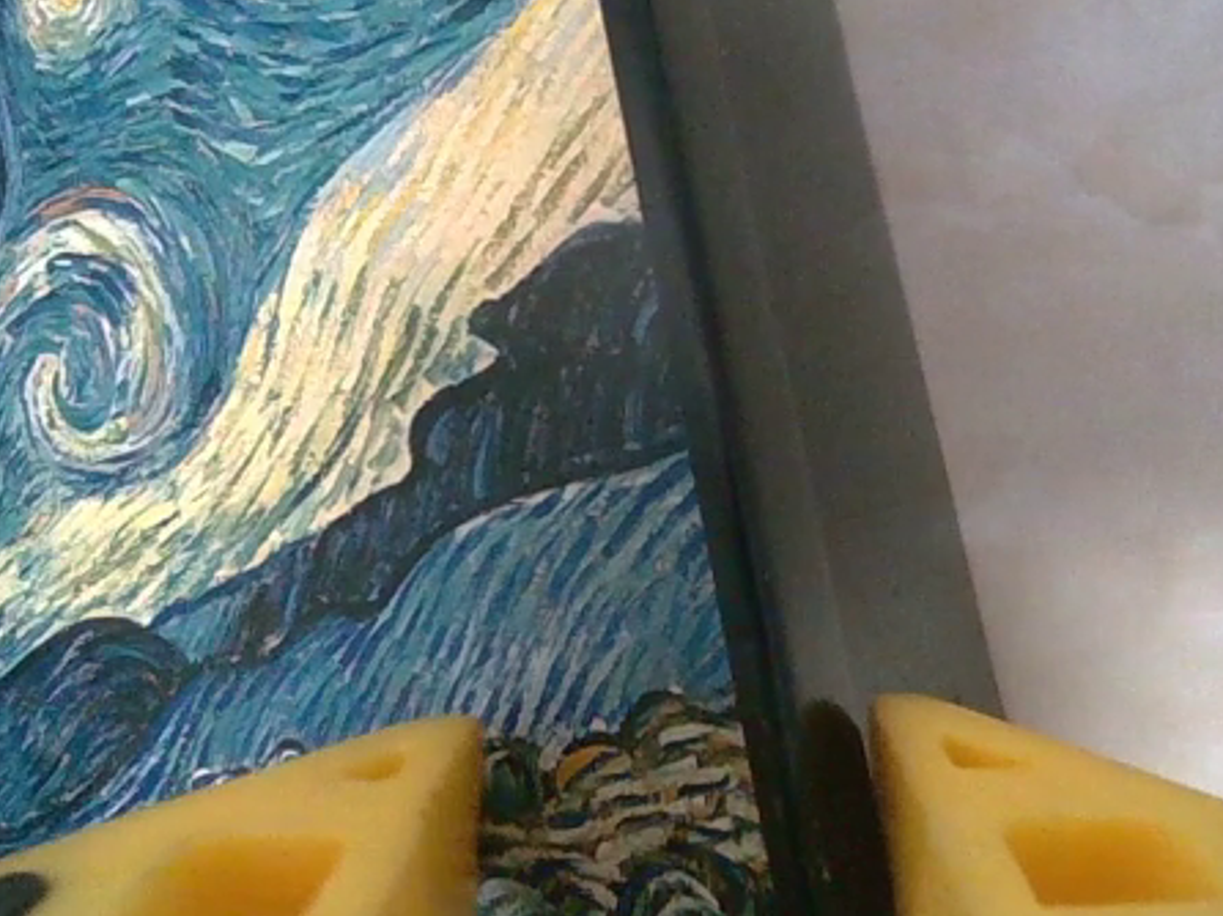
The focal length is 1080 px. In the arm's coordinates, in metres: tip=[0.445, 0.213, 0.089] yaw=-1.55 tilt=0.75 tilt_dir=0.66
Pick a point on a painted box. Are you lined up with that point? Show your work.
Painted box: pixel (338, 300)
Spot straight below the gripper: (660, 759)
Gap right in the image ≈ -0.029 m
Gap up in the image ≈ 0.042 m
Image right, in the arm's axes = (cos(yaw), sin(yaw)) = (cos(-1.55), sin(-1.55)) = (0.021, -1.000)
Image up, in the arm's axes = (-sin(yaw), cos(yaw)) = (1.000, 0.021)
Move = gap right · image right + gap up · image up = -0.029 · (0.021, -1.000) + 0.042 · (1.000, 0.021) = (0.041, 0.030) m
Target = tip + move = (0.445, 0.213) + (0.041, 0.030) = (0.486, 0.243) m
Distance to move = √(0.041² + 0.030²) = 0.051 m
Lined up (within 0.02 m)? 0.051 ≥ 0.02, so no
